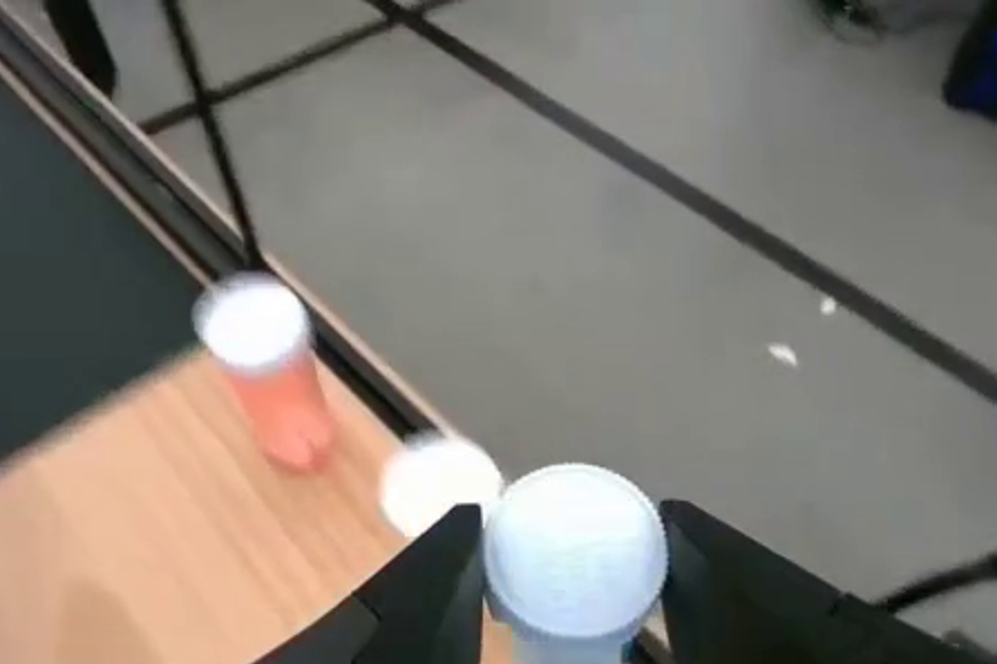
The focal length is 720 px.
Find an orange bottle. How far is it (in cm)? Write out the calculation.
Position in the image: (273, 370)
Edge pixels: (234, 393), (314, 349)
Span in pixels = sqrt((314 - 234)**2 + (393 - 349)**2) = 91 px
Real span ~ 2.6 cm
Distance = focal length * real span / span in pixels = 720 * 2.6 / 91 = 20.6 cm
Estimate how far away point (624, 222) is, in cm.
160.3
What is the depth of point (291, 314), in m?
0.188
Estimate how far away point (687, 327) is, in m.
1.438
